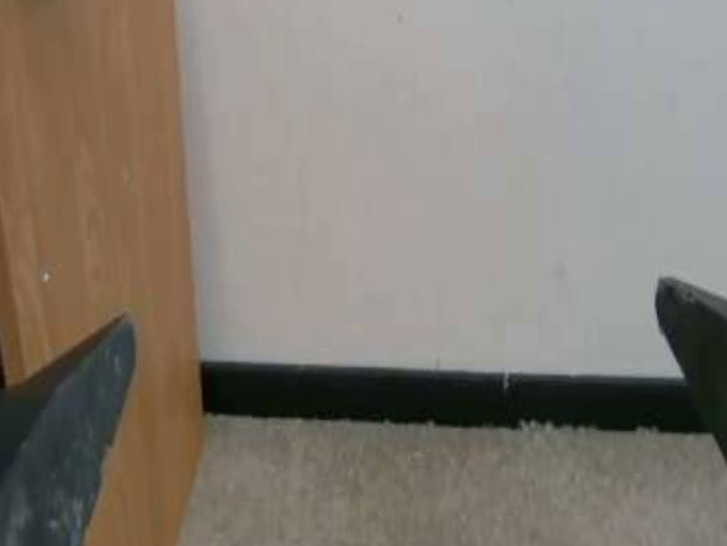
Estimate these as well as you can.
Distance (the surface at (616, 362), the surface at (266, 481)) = 387 mm
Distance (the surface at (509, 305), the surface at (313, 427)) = 237 mm
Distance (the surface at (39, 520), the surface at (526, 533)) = 594 mm
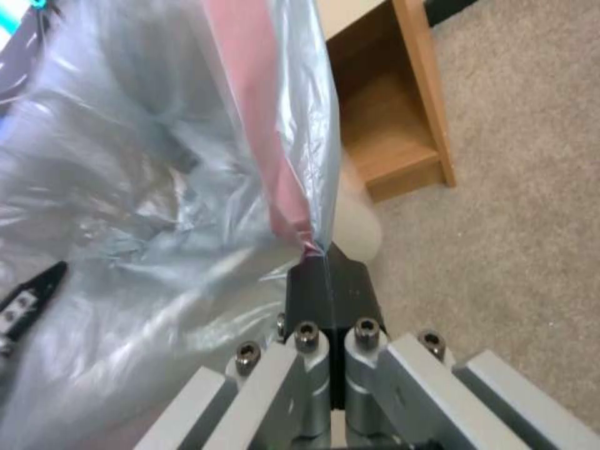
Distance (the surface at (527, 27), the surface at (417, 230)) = 348 mm
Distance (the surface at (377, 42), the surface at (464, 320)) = 483 mm
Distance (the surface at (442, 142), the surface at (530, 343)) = 229 mm
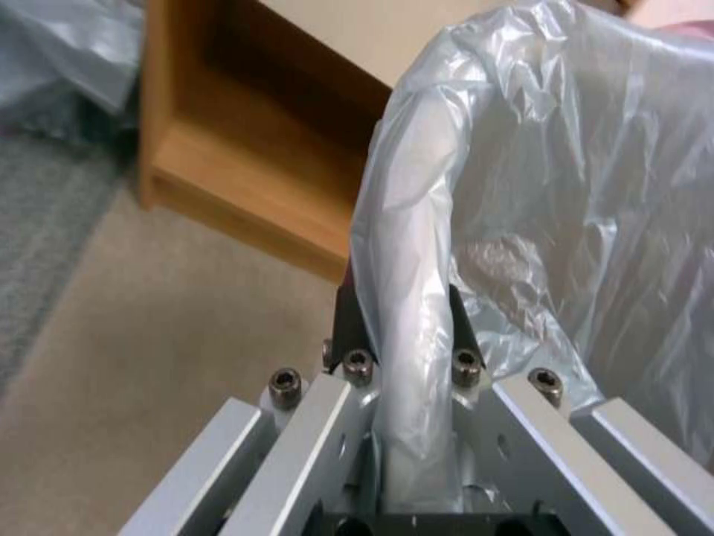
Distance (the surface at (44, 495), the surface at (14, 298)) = 164 mm
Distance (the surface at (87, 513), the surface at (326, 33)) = 395 mm
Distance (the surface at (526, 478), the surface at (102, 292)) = 477 mm
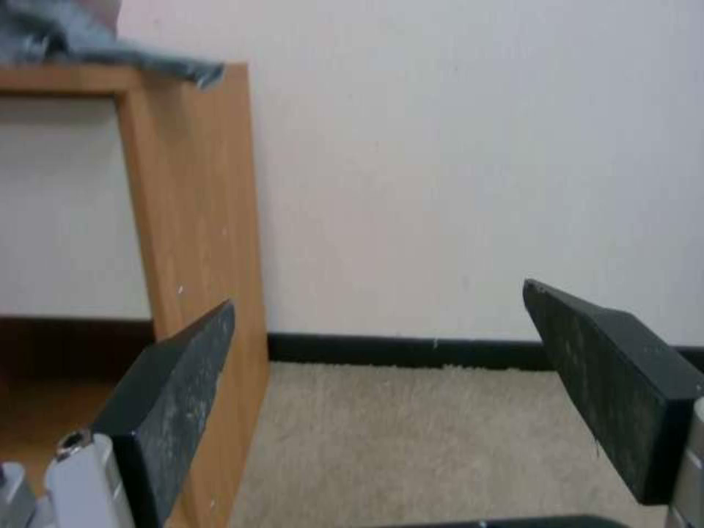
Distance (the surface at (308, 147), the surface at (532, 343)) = 520 mm
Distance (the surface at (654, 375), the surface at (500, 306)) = 649 mm
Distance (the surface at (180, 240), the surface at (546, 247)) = 602 mm
